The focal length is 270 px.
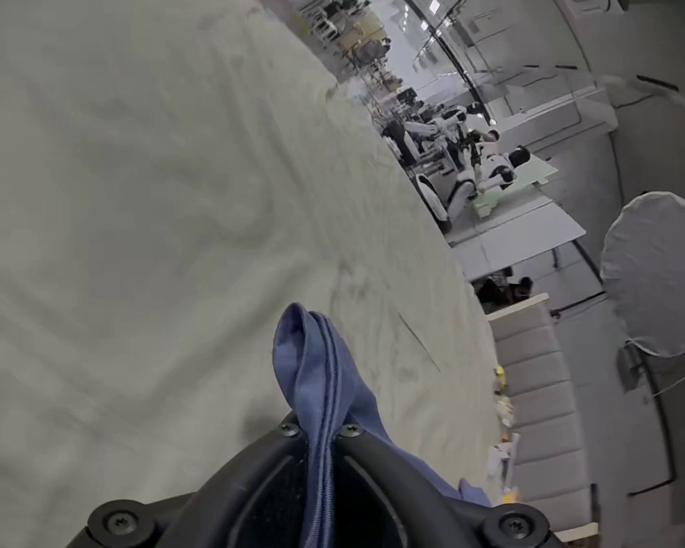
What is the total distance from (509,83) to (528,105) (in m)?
0.711

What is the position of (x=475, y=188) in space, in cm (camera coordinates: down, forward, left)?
(-93.0, 268.1, -144.0)

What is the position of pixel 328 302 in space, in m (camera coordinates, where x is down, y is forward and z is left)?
(0.034, 0.324, 0.017)

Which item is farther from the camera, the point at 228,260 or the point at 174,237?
the point at 228,260

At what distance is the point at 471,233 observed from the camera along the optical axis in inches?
147.64

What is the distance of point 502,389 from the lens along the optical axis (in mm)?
1046

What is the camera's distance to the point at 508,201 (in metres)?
3.712

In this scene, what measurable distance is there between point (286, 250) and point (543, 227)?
139.59 inches

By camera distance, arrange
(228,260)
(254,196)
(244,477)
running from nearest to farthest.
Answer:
(244,477)
(228,260)
(254,196)

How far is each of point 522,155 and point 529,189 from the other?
1501 millimetres

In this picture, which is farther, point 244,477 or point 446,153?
point 446,153

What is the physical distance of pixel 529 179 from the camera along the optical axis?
339.5cm

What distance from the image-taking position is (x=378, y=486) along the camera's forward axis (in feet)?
0.197

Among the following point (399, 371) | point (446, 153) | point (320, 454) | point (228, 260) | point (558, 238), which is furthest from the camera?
point (446, 153)

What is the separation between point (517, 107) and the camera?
5170 millimetres

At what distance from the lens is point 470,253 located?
3.421 m

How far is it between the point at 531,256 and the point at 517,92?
5414 millimetres

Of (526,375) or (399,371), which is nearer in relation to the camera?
(399,371)

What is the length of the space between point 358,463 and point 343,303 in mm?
279

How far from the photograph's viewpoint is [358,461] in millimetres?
71

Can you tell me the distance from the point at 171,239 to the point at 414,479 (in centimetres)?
22.4

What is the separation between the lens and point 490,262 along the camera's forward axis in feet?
9.890

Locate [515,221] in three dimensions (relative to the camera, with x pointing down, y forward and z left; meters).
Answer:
(-0.741, 3.256, -2.359)
